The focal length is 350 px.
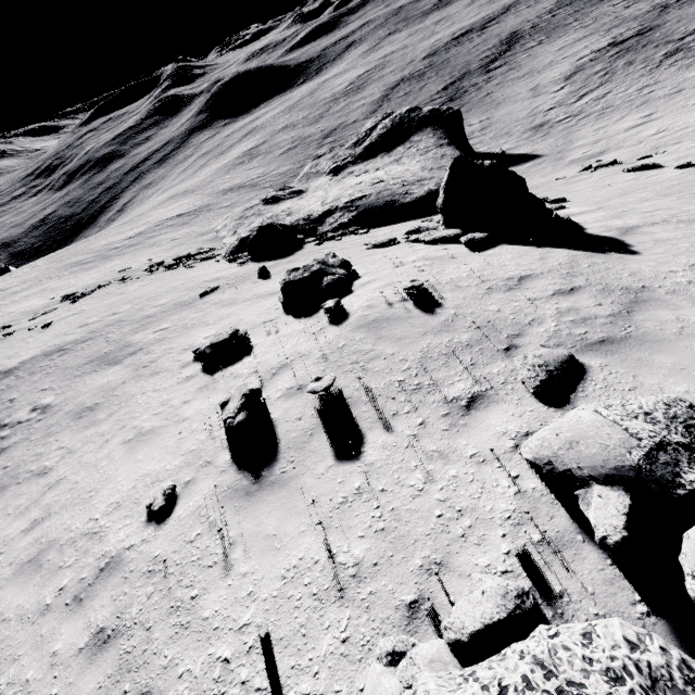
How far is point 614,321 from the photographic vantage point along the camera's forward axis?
5871 mm

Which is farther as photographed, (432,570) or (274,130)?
(274,130)

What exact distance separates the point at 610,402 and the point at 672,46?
51194 mm

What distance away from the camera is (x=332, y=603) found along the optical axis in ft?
11.1

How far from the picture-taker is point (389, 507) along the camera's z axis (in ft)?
13.4

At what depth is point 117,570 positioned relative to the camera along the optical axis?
488 cm

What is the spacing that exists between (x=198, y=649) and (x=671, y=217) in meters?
13.9

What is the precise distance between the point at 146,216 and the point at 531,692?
66540 mm

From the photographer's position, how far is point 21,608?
5.22 meters

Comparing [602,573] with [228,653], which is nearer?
[602,573]

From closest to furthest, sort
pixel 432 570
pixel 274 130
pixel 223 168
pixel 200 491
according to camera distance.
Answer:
pixel 432 570 → pixel 200 491 → pixel 223 168 → pixel 274 130

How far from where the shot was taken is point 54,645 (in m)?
4.47

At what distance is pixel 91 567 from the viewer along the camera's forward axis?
518 centimetres

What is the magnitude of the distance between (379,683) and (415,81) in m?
75.9

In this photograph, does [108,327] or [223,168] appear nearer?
[108,327]

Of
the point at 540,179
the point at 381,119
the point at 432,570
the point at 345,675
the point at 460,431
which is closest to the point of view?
the point at 345,675

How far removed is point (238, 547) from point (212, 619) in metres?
0.78

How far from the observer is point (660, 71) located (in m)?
31.5

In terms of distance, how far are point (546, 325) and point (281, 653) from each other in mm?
6012

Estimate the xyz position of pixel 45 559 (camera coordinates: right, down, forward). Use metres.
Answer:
(-5.09, 3.57, 5.85)

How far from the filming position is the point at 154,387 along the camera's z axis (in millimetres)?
9883

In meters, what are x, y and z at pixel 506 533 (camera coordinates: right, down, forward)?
(1.54, 1.81, 3.37)

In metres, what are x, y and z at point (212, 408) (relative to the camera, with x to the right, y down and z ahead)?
(-2.90, 1.31, 7.44)
